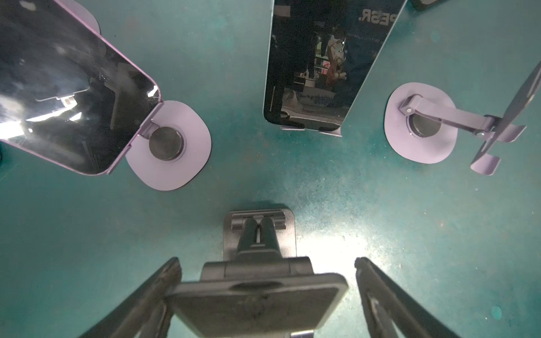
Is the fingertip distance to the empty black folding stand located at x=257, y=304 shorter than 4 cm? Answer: Yes
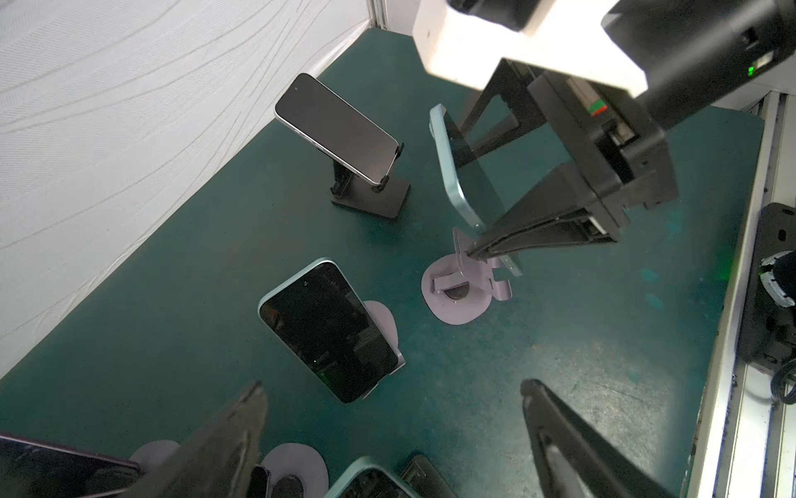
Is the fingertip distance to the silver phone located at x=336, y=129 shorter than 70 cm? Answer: Yes
